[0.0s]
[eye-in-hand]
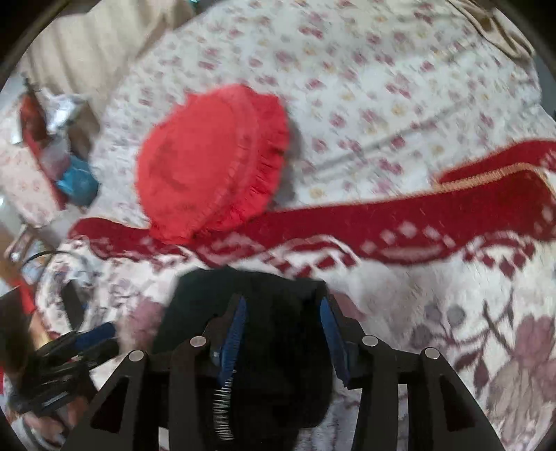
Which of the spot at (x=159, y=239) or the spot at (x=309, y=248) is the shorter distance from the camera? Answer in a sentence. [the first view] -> The spot at (x=159, y=239) and the spot at (x=309, y=248) differ in depth, and the closer of them is the spot at (x=309, y=248).
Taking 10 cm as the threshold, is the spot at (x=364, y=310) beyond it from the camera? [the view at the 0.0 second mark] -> yes
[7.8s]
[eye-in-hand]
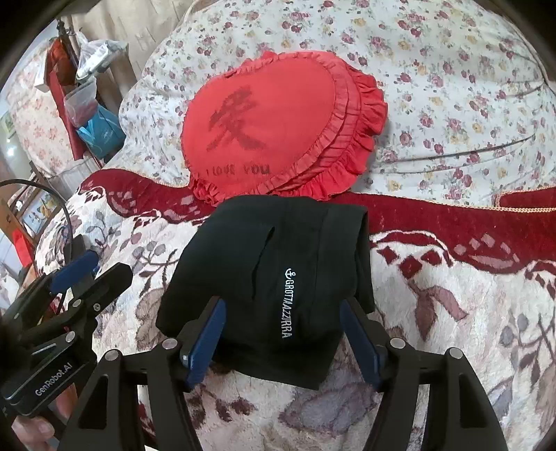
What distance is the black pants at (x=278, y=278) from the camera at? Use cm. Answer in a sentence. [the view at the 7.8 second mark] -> The distance from the camera to the black pants at (x=278, y=278) is 19.4 cm.
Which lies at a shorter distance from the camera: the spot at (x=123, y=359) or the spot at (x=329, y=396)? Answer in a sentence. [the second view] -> Checking the spot at (x=123, y=359) against the spot at (x=329, y=396), the one with less depth is the spot at (x=123, y=359).
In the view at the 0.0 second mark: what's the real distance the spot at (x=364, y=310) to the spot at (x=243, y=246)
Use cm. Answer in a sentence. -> The estimated distance from the spot at (x=243, y=246) to the spot at (x=364, y=310) is 19.7 cm.
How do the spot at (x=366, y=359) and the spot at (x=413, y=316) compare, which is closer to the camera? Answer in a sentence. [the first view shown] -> For the spot at (x=366, y=359) versus the spot at (x=413, y=316), closer to the camera is the spot at (x=366, y=359).
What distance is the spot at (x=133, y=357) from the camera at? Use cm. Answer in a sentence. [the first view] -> The spot at (x=133, y=357) has a depth from the camera of 6.1 cm.
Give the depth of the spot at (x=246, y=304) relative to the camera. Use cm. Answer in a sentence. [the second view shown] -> In camera coordinates, the spot at (x=246, y=304) has a depth of 18.4 cm.
